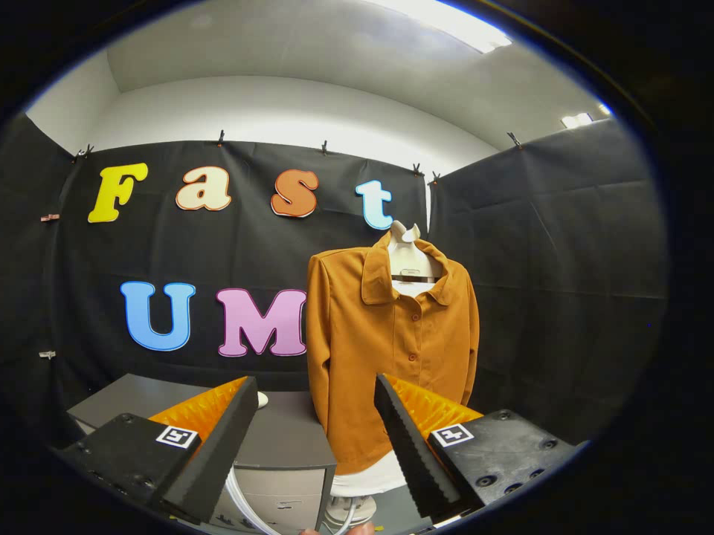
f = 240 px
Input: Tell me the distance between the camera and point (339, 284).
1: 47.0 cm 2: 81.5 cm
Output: 1
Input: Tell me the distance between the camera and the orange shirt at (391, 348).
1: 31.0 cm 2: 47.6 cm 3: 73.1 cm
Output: 2
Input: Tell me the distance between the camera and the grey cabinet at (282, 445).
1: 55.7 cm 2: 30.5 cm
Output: 2
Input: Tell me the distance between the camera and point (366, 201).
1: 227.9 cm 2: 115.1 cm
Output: 2
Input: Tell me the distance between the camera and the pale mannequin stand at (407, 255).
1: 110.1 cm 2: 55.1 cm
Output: 2
